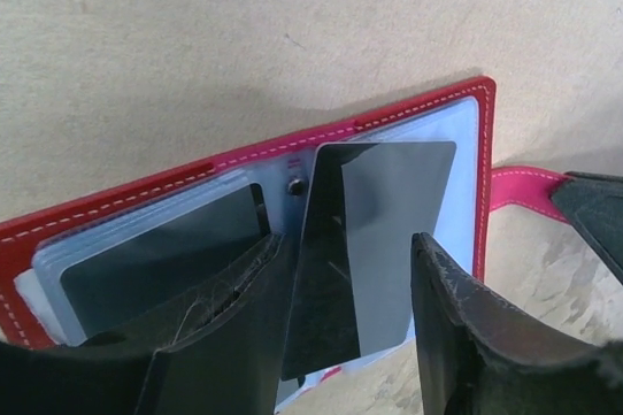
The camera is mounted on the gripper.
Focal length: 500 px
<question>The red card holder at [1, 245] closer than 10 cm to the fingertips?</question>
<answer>yep</answer>
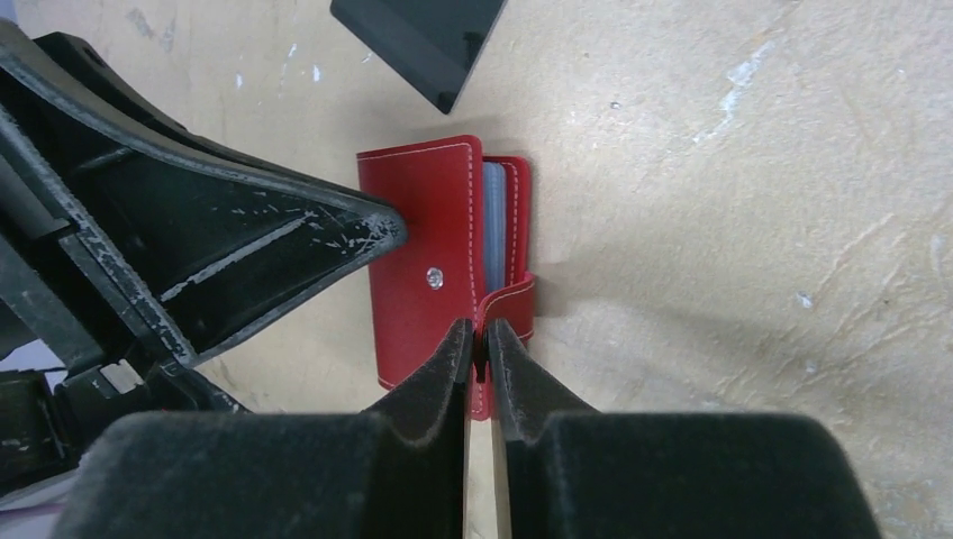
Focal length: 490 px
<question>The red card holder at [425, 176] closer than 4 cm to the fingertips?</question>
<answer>nope</answer>
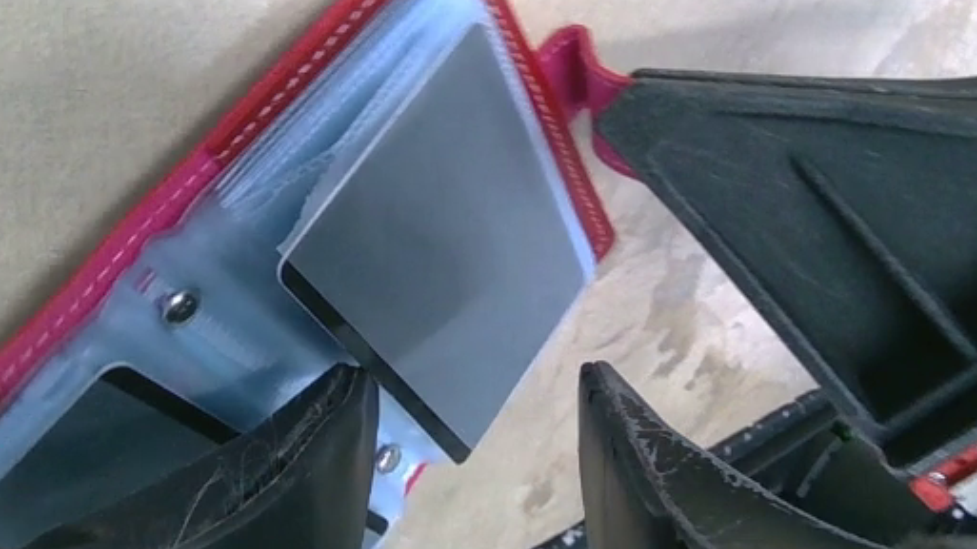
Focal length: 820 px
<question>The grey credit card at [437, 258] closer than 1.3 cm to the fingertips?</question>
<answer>nope</answer>
